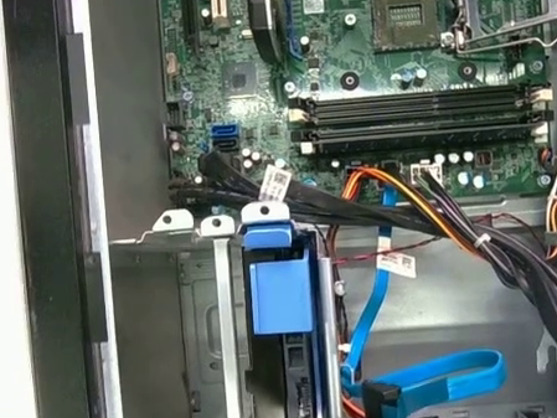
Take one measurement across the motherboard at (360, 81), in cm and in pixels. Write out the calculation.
True size ≈ 24.6 cm
Opposite edges: (165, 81), (546, 81)
Size in pixels = 546 − 165 = 381 px
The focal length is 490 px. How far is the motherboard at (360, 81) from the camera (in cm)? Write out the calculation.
Depth = focal length × true size ÷ size in pixels = 490 × 24.6 ÷ 381 = 31.6 cm
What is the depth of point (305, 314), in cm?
18.1
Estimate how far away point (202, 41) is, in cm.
32.0
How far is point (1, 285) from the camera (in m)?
0.351
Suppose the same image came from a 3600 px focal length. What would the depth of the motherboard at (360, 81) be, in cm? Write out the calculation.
Depth = focal length × true size ÷ size in pixels = 3600 × 24.6 ÷ 381 = 232.4 cm
